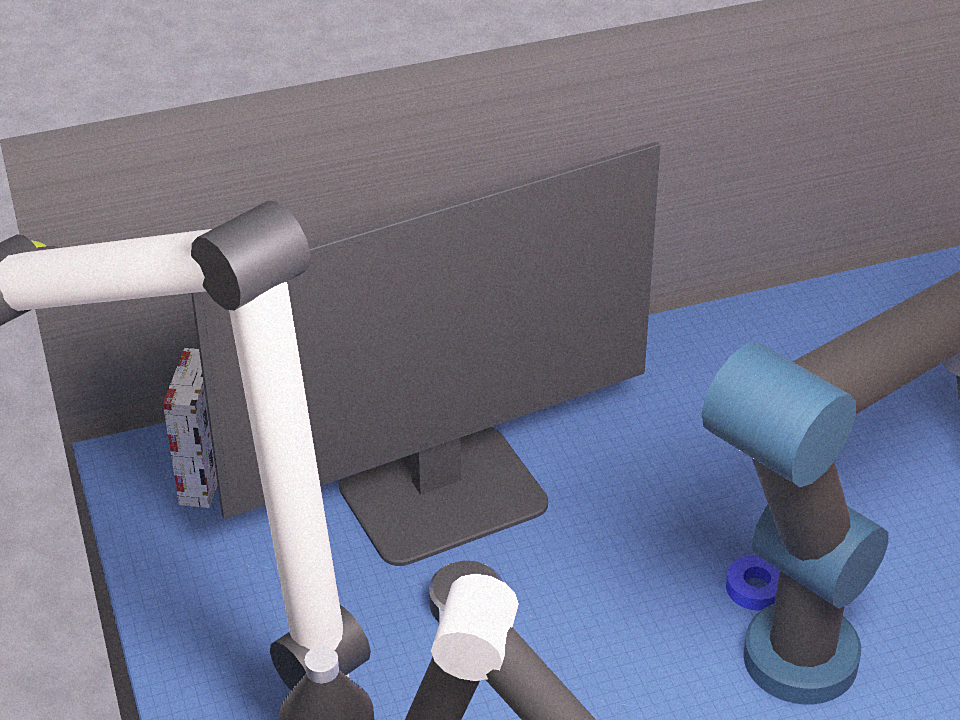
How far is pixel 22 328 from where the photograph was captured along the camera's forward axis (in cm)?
398.9

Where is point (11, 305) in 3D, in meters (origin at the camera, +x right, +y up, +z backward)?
(-0.440, 0.051, -1.759)

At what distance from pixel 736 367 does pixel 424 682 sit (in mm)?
417

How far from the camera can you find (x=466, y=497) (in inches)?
89.20

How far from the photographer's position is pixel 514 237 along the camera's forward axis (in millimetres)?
2068

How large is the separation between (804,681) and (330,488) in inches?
24.73

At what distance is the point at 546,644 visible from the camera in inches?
82.85

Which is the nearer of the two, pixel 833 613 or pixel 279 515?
pixel 279 515

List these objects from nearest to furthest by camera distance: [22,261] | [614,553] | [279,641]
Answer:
1. [22,261]
2. [279,641]
3. [614,553]

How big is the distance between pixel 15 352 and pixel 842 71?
212.8cm

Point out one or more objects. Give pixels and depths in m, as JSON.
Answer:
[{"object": "monitor", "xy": [451, 349], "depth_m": 2.129}, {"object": "box", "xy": [190, 433], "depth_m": 2.188}]

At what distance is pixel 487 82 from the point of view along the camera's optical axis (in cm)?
223.7

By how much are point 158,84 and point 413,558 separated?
277.3 cm

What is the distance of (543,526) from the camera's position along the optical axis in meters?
2.242

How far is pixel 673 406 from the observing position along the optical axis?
2.401 meters

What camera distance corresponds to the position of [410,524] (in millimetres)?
2232

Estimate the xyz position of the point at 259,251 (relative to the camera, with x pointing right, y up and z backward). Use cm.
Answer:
(-18.8, 9.2, -159.4)

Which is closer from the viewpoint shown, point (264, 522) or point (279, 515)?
point (279, 515)
